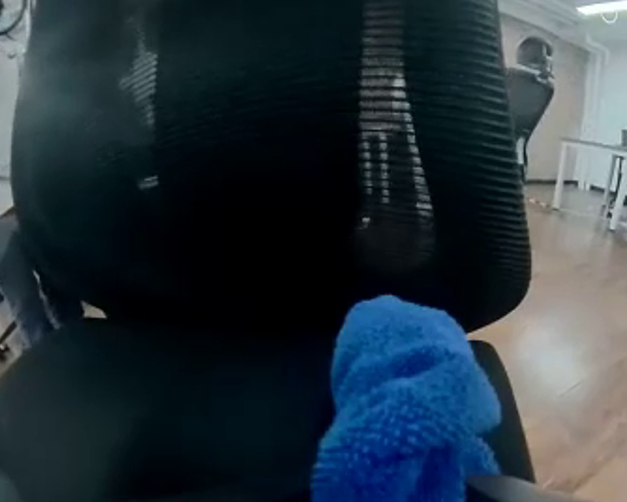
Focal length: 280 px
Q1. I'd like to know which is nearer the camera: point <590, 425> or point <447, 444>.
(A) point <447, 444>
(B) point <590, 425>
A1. A

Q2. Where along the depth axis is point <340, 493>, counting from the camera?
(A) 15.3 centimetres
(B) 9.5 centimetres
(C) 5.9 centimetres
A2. C

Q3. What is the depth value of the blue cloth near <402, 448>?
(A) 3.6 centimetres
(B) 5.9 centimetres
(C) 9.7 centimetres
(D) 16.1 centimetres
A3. B

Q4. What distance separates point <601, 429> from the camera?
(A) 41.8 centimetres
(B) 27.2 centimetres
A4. A

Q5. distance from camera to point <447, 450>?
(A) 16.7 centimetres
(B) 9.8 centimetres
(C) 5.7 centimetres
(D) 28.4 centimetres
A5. C

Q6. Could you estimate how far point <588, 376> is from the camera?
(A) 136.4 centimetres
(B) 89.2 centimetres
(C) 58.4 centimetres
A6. C

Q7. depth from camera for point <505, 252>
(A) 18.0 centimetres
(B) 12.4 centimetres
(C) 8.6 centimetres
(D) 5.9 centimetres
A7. B

